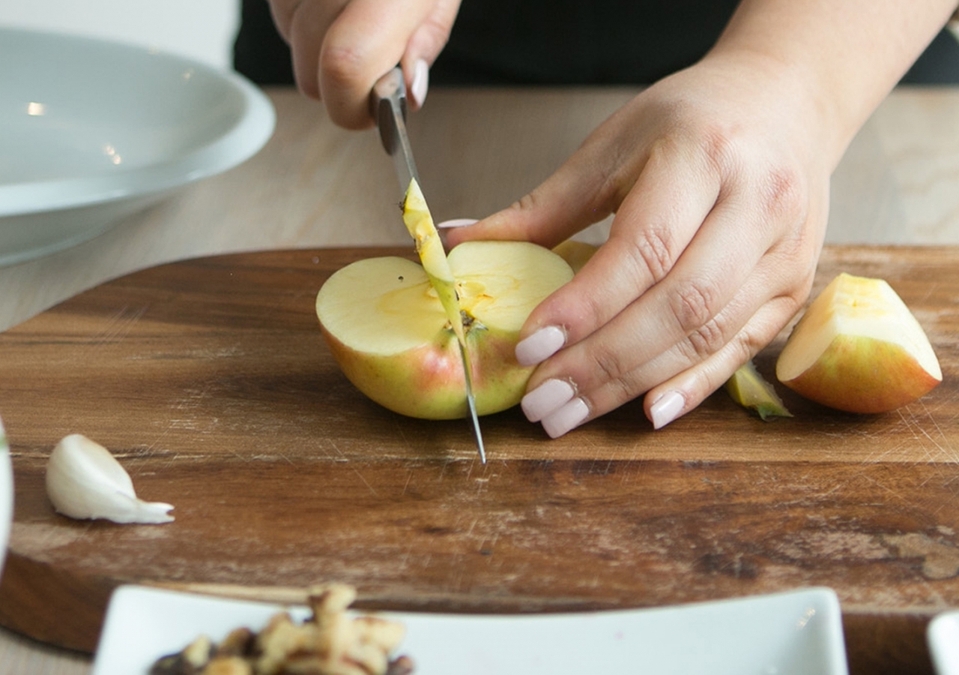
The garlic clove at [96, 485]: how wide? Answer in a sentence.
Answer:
Measured across, the garlic clove at [96, 485] comes to 1.9 cm.
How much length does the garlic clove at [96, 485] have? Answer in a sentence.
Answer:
The estimate for the length of the garlic clove at [96, 485] is 3.6 cm.
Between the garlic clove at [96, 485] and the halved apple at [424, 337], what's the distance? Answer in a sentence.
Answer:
The segment joining the garlic clove at [96, 485] and the halved apple at [424, 337] has a length of 9.8 cm.
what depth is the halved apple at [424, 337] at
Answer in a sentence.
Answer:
Relative to the camera, the halved apple at [424, 337] sits at a depth of 41.4 cm.
